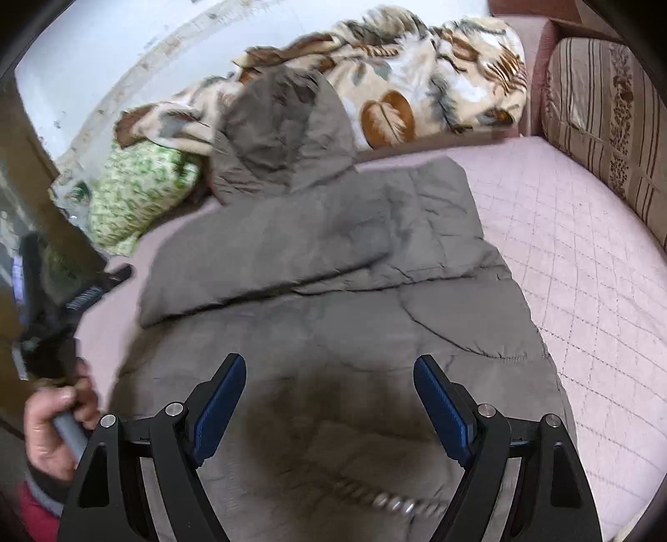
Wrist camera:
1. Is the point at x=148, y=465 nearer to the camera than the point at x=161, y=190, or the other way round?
the point at x=148, y=465
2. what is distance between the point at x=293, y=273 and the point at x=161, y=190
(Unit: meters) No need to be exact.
0.47 meters
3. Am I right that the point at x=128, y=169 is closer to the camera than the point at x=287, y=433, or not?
nope
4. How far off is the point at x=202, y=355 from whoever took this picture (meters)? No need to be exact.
0.25 meters
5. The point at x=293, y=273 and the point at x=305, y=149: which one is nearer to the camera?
the point at x=293, y=273
